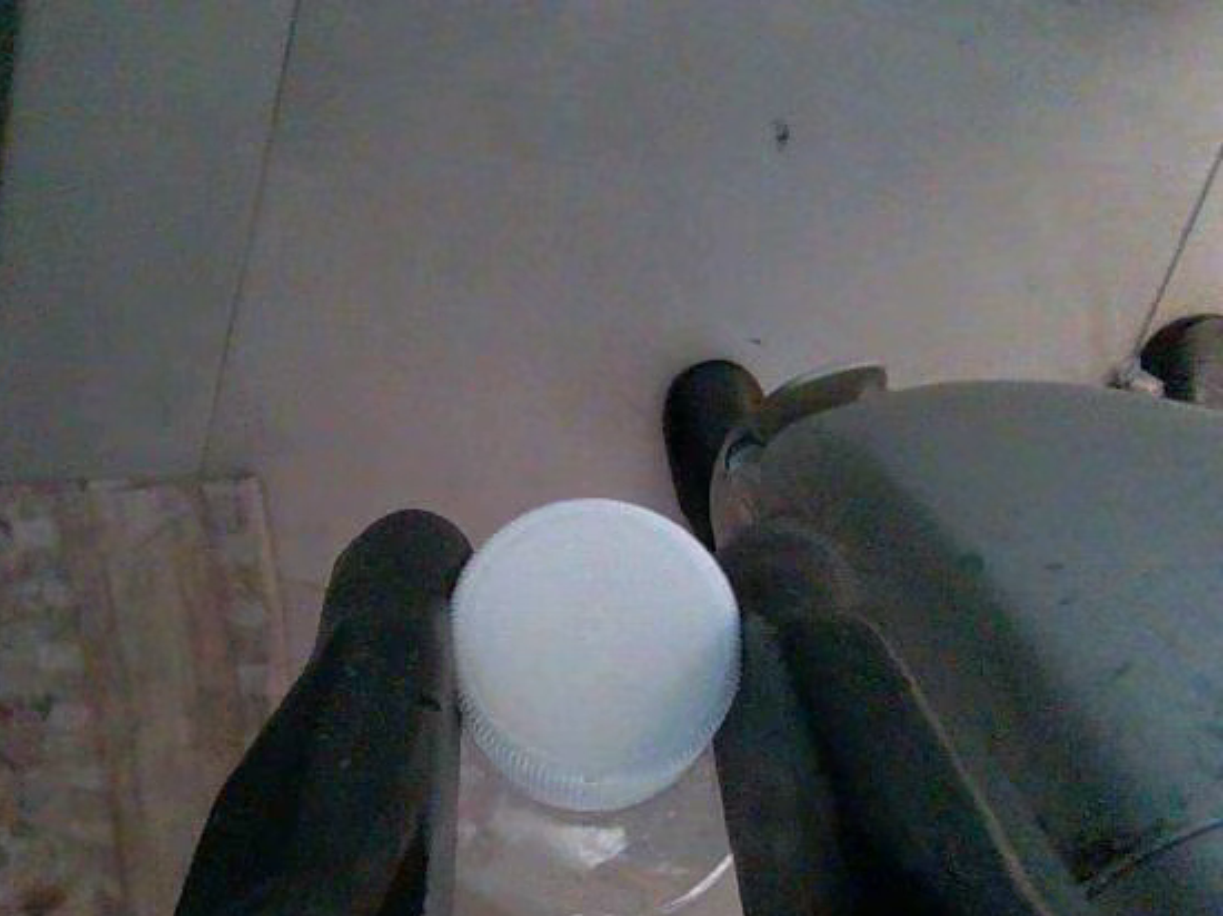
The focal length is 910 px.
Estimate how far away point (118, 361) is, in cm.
64.8
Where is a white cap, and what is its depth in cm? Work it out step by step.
Pixel: (592, 612)
Opposite edges: (597, 501), (597, 810)
Size in the image = 810 − 501 = 309 px
Physical size ≈ 2.9 cm
Distance from the camera = focal length × physical size / size in the image = 910 × 2.9 / 309 = 8.5 cm
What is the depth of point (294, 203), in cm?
61.0
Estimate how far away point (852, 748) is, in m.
0.065
